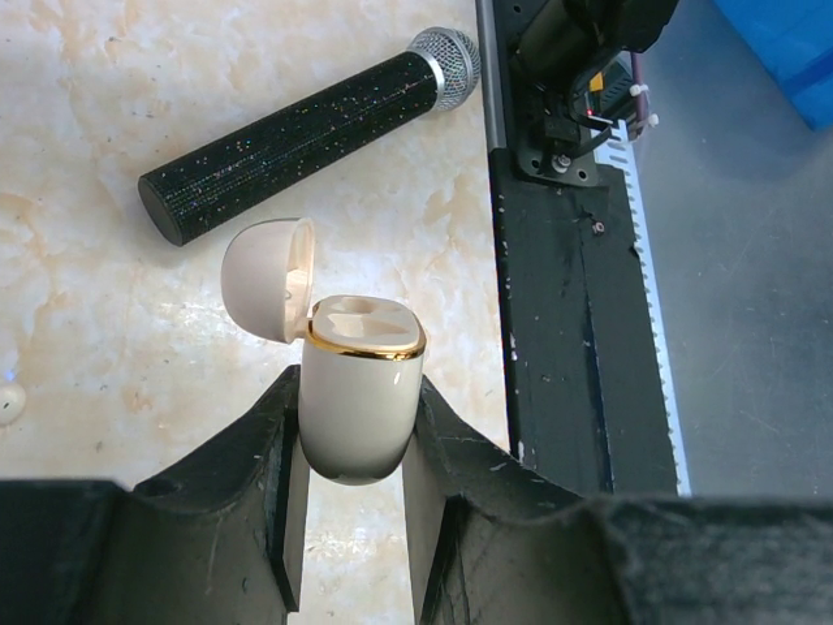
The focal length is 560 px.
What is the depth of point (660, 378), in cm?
38.1
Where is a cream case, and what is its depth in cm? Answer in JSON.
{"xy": [362, 332], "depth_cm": 9.8}
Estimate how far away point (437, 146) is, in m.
0.380
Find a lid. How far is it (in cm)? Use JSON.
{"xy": [270, 253], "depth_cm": 12.0}
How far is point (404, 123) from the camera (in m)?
0.347
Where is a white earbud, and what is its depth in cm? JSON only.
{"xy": [5, 400], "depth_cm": 23.7}
